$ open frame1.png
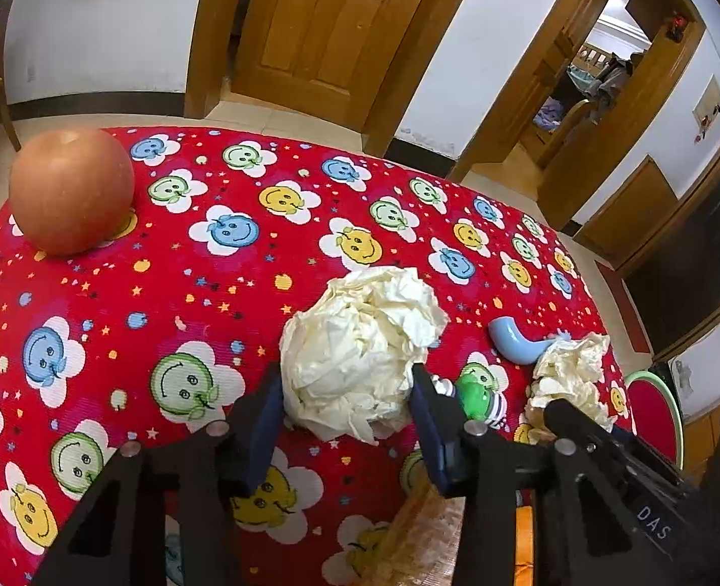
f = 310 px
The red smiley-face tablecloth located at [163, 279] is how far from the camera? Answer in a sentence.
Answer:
The depth of the red smiley-face tablecloth located at [163, 279] is 4.9in.
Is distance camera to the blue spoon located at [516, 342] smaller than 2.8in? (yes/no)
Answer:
No
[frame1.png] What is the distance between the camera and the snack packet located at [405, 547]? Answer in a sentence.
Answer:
Along the camera's viewing axis, the snack packet located at [405, 547] is 3.3in out.
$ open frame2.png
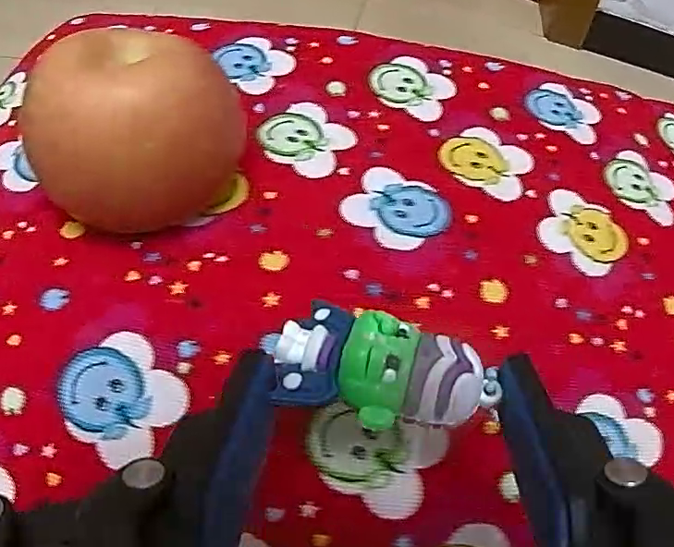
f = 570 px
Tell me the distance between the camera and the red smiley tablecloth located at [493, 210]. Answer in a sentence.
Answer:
The camera sees the red smiley tablecloth located at [493, 210] at a depth of 8.1in.
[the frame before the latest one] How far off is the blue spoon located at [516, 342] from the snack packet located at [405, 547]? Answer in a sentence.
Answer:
The straight-line distance between the snack packet located at [405, 547] and the blue spoon located at [516, 342] is 5.0in.
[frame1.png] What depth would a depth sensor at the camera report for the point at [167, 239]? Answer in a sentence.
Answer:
The point at [167, 239] is at a depth of 5.4in.
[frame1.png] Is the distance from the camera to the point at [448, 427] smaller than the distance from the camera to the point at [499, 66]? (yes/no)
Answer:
Yes
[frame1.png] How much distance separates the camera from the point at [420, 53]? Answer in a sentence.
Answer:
The scene depth at the point at [420, 53] is 37.5in.
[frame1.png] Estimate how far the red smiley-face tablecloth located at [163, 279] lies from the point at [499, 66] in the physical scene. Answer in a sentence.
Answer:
The point at [499, 66] and the red smiley-face tablecloth located at [163, 279] sit about 56.8in from each other.
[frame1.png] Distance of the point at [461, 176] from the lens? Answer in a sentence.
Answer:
From the look of it, the point at [461, 176] is 58.6in from the camera.
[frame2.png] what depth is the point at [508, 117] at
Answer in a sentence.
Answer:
Seen from the camera, the point at [508, 117] lies at a depth of 9.4in.
